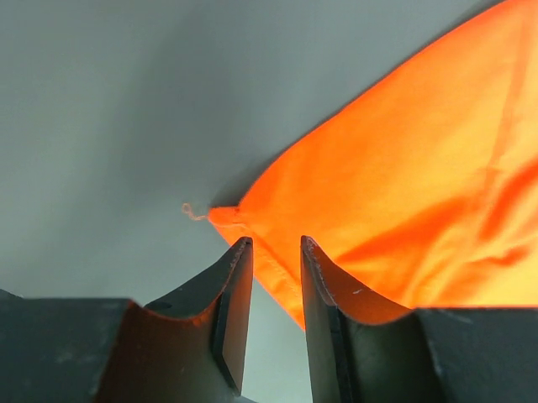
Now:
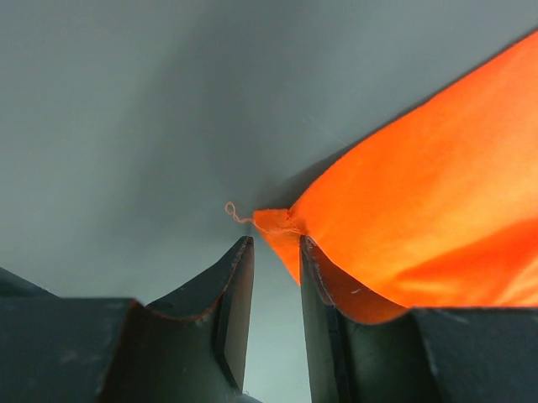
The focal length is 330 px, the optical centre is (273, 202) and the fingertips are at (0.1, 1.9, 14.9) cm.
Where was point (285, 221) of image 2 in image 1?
[235, 217]
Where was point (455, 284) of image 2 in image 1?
[383, 262]
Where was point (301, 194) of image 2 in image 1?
[246, 192]
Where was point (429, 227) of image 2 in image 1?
[357, 215]
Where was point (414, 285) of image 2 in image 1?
[350, 267]
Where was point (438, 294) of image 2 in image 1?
[372, 273]
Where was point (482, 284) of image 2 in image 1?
[404, 261]
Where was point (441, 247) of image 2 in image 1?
[370, 232]
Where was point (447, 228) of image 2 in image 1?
[372, 215]
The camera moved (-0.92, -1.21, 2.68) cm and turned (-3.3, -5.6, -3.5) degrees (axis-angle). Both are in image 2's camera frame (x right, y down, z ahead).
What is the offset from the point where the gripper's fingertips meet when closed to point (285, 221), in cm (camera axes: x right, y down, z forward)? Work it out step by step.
Same point in image 1: (235, 217)
Lens distortion: small
With the camera's turn undone = (235, 217) rotated by (3.3, 5.6, 3.5) degrees = (267, 197)
Shift in y = 197 - 221 = -24 px
Pixels from centre = 197 - 202 = -5 px
Depth = (focal length * move down - pixels from centre * move ahead) / shift = (330 * (-1.21) - (-5) * 2.68) / (-24) = (-399.3 - (-13.4)) / (-24) = -385.9 / (-24) = 16.1 cm
Right of the camera = (x - centre x) * depth / focal length = (285 - 273) * 16.1 / 330 = 0.6 cm
Down from the camera = (y - centre y) * depth / focal length = (221 - 202) * 16.1 / 330 = 0.9 cm
Offset = (right, down, depth) - fingertips = (0.6, 0.9, 16.1) - (0.1, 1.9, 14.9) = (0.5, -1.0, 1.2) cm
Is that point where the fingertips would close? maybe
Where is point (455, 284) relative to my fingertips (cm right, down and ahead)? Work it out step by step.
Same point in image 1: (383, 262)
Lens distortion: small
With the camera's turn undone = (383, 262) rotated by (3.3, 5.6, 3.5) degrees = (415, 252)
Shift in x = 415 - 455 = -40 px
Pixels from centre = 415 - 273 = 142 px
Depth = (focal length * move right - pixels from centre * move ahead) / shift = (330 * (-0.92) - 142 * 2.68) / (-40) = (-303.6 - 380.56) / (-40) = -684.16 / (-40) = 17.1 cm
Right of the camera ≈ 9.6 cm
Down from the camera ≈ 4.3 cm
Offset = (right, down, depth) - fingertips = (9.6, 4.3, 17.1) - (0.1, 1.9, 14.9) = (9.5, 2.4, 2.2) cm
Is that point where the fingertips would close? no
